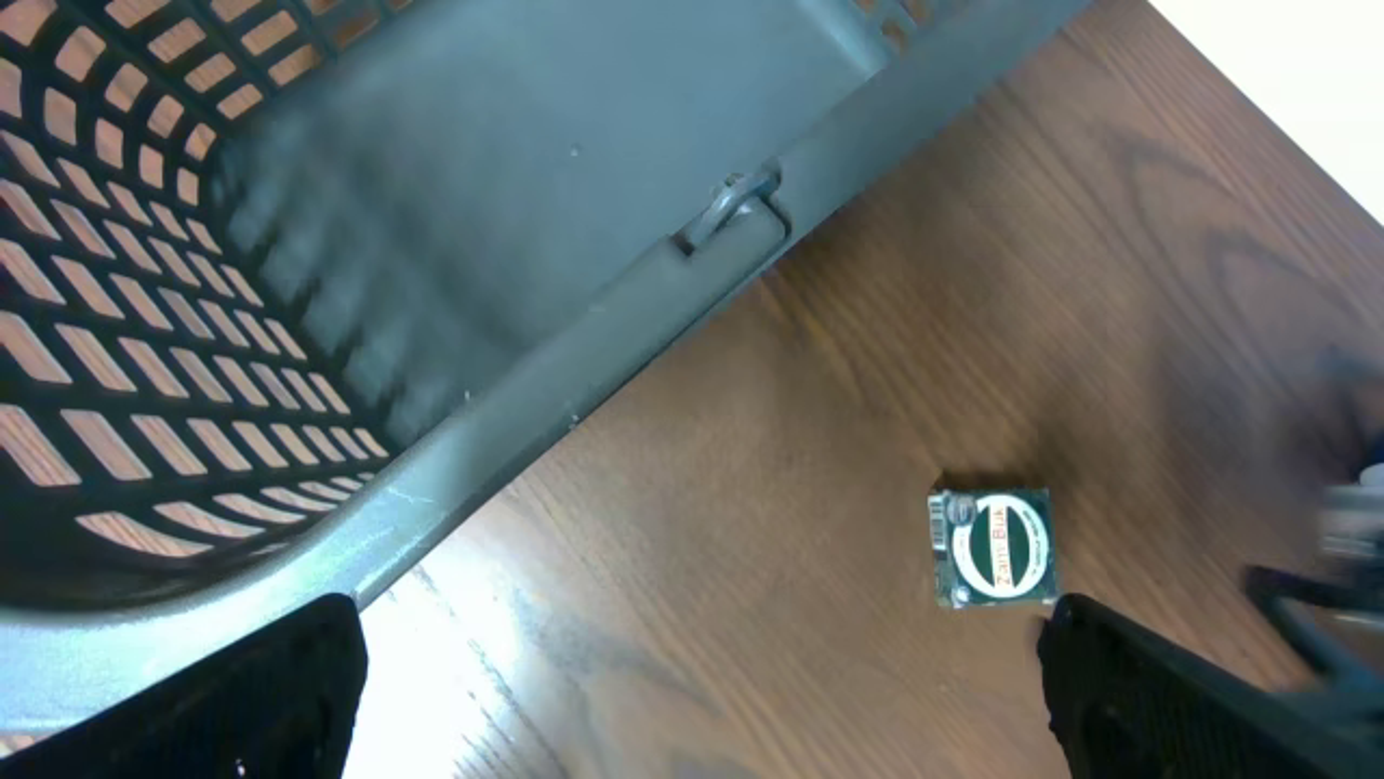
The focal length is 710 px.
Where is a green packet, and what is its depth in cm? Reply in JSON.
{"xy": [991, 526], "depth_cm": 38.5}
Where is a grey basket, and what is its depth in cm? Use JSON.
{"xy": [381, 215], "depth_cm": 39.5}
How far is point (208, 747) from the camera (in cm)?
7.1
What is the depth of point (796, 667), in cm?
38.8
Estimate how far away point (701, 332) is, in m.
0.410
